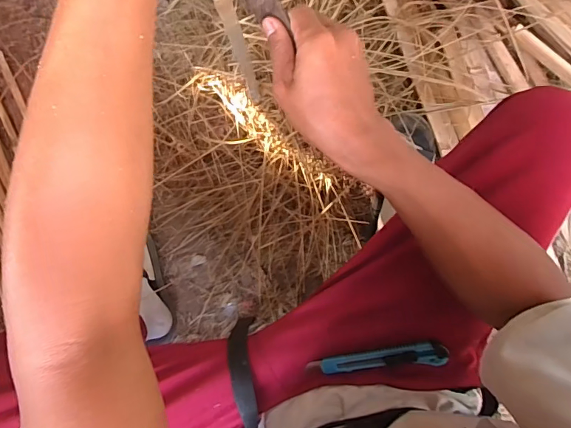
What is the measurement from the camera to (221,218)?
2.812ft

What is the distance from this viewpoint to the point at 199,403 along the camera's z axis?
46.1 cm

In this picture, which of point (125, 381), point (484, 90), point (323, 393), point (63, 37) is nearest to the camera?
point (63, 37)

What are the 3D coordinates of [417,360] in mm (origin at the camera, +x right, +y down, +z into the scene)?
(152, 169, 489)

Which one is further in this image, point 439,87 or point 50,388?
point 439,87

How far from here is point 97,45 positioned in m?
0.203

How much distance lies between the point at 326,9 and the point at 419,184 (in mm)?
584

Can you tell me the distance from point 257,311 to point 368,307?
1.391 ft

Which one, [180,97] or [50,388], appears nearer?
[50,388]

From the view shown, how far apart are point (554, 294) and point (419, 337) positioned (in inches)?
6.66

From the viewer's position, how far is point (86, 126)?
211mm

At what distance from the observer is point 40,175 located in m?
0.216

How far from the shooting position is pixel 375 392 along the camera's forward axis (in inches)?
18.89

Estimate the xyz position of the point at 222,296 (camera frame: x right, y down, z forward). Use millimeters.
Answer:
(-127, 167, 865)

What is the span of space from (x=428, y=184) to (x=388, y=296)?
162mm

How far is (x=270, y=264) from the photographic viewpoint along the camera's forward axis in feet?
2.790

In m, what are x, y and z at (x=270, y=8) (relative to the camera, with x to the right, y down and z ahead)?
(-0.012, -0.172, 0.355)

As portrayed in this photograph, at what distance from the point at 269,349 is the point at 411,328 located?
16.0 cm

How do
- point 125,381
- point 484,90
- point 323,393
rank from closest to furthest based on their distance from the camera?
1. point 125,381
2. point 323,393
3. point 484,90

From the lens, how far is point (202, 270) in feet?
2.899

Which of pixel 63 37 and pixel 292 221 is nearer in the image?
pixel 63 37

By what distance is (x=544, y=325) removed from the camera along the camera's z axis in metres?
0.325

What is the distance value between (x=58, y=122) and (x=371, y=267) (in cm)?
33.8
